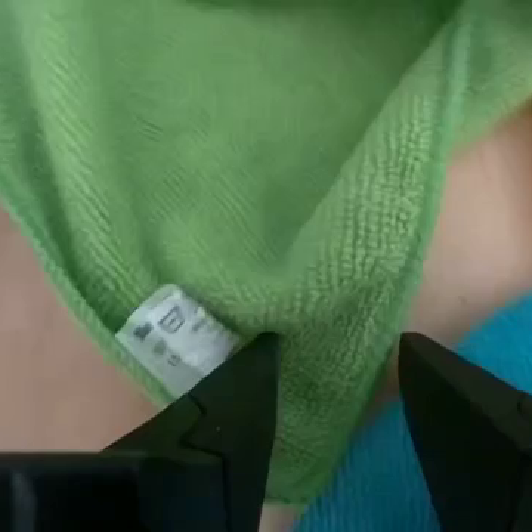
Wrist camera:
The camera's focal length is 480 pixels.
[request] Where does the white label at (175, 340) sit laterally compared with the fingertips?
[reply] Left by 3.7 cm.
